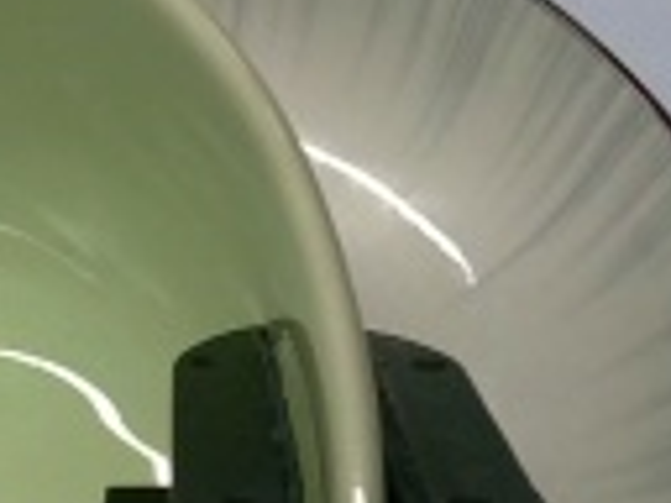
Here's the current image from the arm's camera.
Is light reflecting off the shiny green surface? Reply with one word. Yes
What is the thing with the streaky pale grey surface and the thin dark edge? It looks like a glossy round dish, such as a plate or shallow bowl.
what is distance of the surface at x=610, y=427 to the camera The camera is 13.1 centimeters from the surface at x=610, y=427.
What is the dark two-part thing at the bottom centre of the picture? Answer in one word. Gripper
Report the depth value at the plate @ x=568, y=222. Around 13.5 centimeters.
